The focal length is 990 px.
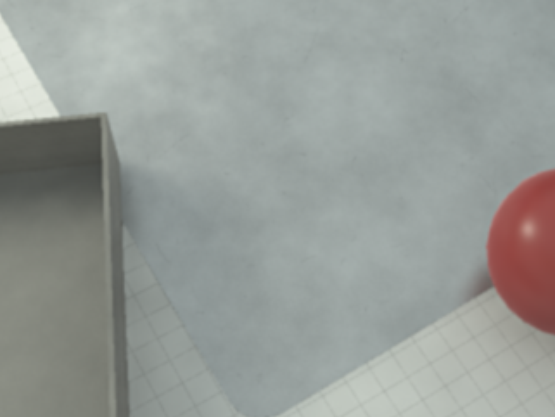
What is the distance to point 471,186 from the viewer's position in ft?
1.78

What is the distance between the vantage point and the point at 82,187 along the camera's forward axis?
0.55 metres

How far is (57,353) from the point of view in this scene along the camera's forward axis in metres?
0.50

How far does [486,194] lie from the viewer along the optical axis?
21.30 inches

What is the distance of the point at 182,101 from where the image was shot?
1.893 ft

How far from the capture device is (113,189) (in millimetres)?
512
